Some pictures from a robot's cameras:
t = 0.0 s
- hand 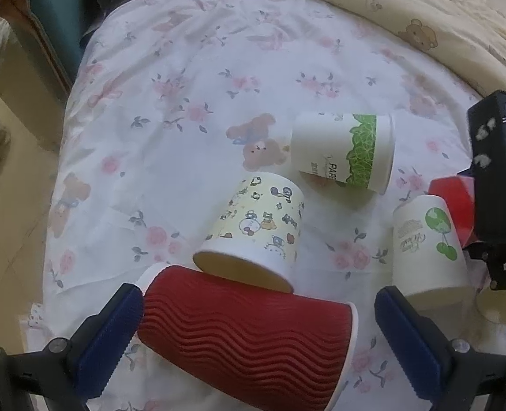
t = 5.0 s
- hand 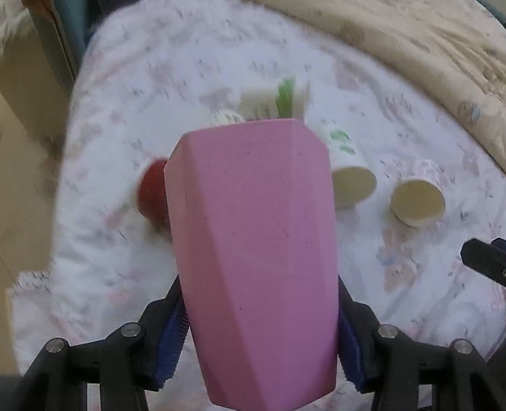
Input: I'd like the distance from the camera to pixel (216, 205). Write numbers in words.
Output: eight centimetres
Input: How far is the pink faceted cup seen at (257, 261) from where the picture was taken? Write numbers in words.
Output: eight centimetres
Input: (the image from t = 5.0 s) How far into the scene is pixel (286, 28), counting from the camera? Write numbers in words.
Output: fifty centimetres
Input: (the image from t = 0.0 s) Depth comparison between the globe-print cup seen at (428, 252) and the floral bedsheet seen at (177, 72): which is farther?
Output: the floral bedsheet
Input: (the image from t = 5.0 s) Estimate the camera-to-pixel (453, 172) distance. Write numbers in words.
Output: thirty-five centimetres
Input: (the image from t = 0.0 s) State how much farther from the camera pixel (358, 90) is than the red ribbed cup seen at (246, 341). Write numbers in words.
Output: eighteen centimetres
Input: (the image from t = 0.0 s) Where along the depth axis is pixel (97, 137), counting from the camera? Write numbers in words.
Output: twenty-five centimetres
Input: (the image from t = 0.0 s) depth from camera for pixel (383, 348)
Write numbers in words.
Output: eighteen centimetres
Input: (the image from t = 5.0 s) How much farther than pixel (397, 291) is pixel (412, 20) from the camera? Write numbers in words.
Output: twenty-three centimetres
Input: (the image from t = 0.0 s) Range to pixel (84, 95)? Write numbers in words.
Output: twenty-eight centimetres
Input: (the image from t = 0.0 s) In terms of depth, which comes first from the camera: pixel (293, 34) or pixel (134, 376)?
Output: pixel (134, 376)
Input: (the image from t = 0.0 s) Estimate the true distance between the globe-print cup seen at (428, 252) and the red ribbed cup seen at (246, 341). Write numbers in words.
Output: fourteen centimetres
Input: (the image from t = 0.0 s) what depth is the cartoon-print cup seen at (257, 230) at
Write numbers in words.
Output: sixteen centimetres
